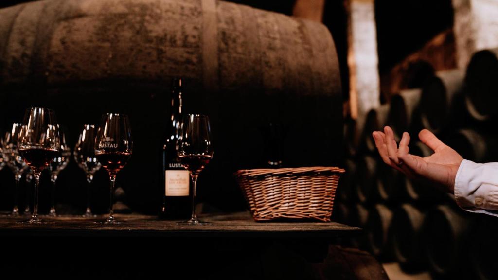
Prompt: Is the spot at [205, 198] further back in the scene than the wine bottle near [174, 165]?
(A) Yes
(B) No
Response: A

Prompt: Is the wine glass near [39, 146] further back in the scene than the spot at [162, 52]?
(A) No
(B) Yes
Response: A

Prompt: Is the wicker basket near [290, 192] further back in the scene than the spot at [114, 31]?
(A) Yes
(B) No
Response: B

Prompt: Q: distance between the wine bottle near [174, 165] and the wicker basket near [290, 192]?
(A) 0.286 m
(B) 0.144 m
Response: A

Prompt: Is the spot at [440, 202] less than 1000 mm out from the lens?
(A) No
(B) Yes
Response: A

